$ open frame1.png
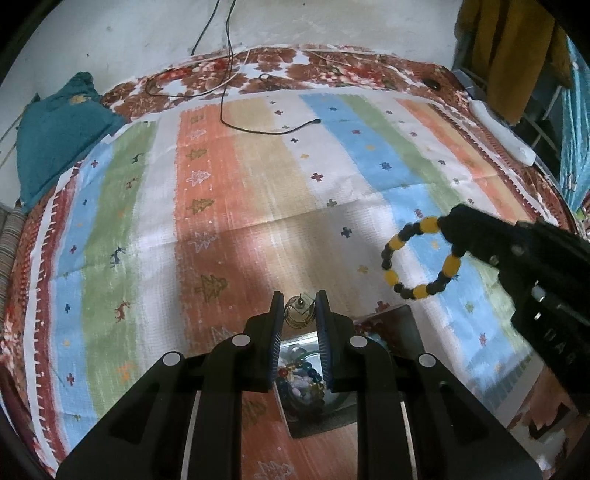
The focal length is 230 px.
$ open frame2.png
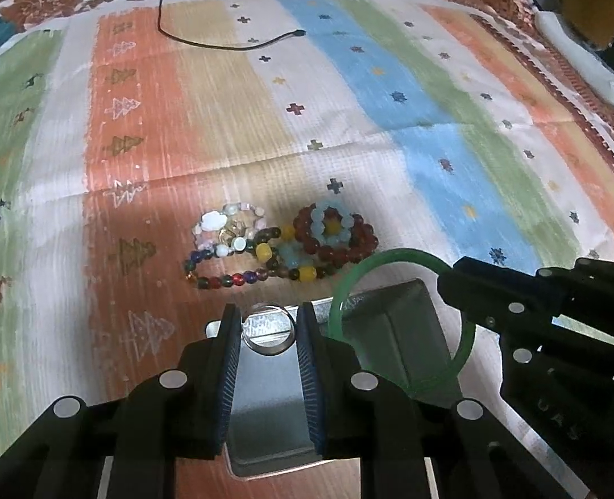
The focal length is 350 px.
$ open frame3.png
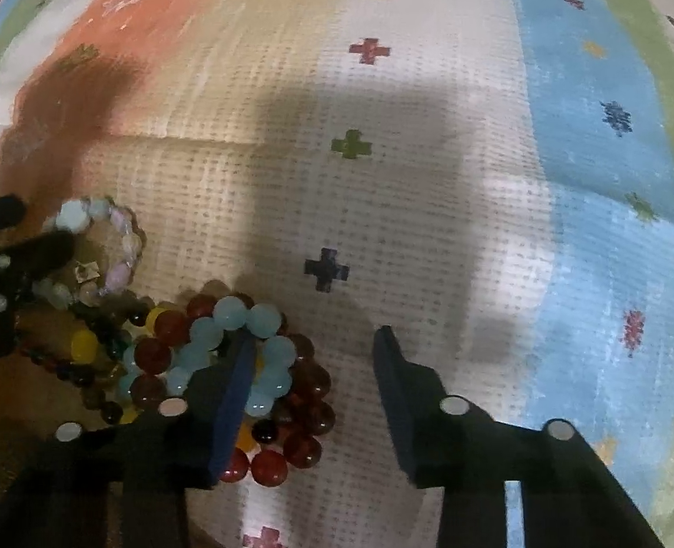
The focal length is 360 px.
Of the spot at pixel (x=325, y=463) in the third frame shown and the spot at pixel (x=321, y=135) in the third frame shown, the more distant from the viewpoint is the spot at pixel (x=321, y=135) in the third frame shown.
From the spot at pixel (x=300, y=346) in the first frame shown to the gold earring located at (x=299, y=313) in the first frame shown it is 13 cm.
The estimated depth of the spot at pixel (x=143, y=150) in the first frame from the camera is 37 cm.
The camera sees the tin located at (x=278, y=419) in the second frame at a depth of 22 cm.
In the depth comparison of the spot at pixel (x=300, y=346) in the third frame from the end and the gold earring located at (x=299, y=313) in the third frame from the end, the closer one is the gold earring located at (x=299, y=313) in the third frame from the end.
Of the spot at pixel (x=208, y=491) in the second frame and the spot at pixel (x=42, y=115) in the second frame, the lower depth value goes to the spot at pixel (x=208, y=491) in the second frame.
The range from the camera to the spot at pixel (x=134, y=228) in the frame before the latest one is 27 cm.
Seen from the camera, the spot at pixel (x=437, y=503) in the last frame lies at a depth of 11 cm.
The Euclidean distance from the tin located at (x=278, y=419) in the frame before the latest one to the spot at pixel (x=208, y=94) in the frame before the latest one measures 34 cm.
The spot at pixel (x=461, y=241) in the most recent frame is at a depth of 13 cm.
